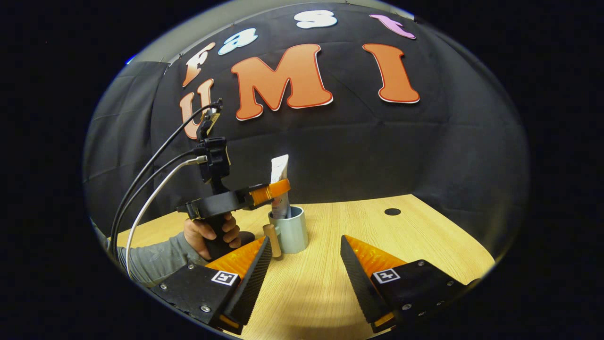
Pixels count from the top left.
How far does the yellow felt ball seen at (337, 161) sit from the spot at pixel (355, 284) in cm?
I can't see the yellow felt ball here.
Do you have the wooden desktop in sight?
Yes.
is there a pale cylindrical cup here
Yes.
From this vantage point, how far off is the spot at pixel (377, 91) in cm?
It's roughly 36.7 centimetres from the lens.
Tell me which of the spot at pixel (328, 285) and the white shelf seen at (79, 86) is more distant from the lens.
I'd need a view that shows the white shelf, and this one doesn't.
